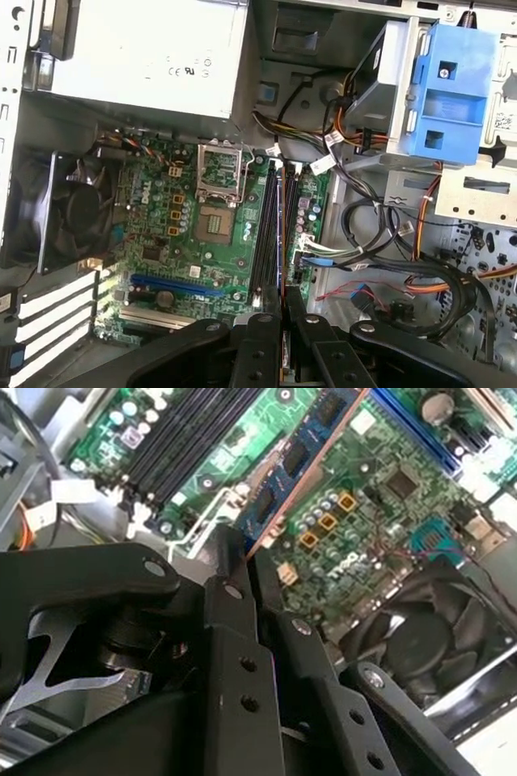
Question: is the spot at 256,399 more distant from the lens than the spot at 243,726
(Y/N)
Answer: Y

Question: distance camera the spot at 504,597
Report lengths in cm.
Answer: 32.9 centimeters

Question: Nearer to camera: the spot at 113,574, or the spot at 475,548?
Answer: the spot at 113,574

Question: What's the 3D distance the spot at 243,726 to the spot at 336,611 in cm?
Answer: 35.0 centimeters

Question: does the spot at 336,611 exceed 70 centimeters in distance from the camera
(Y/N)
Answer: N

